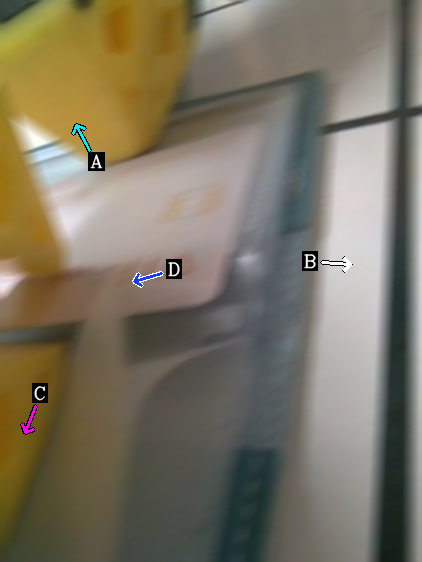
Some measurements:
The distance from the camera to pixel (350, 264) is 84 millimeters.
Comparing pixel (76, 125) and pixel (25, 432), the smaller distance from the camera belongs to pixel (25, 432).
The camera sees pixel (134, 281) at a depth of 99 millimeters.
